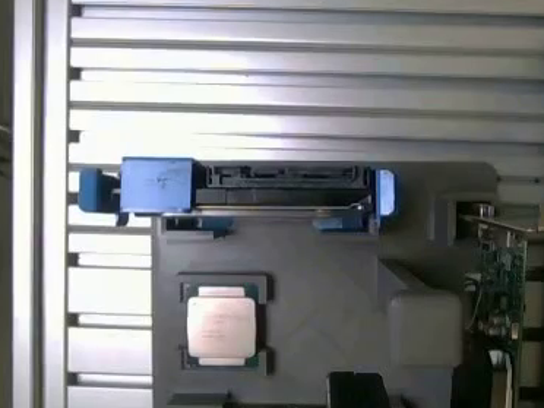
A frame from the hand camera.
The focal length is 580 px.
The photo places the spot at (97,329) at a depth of 382mm.
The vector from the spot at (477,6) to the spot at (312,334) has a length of 232mm.
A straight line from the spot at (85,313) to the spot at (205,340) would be 89mm long.
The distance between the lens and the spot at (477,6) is 362mm.
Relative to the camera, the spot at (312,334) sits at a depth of 361mm.
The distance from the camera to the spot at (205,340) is 353mm.
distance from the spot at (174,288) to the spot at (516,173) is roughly 230mm
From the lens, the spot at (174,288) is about 368mm away.
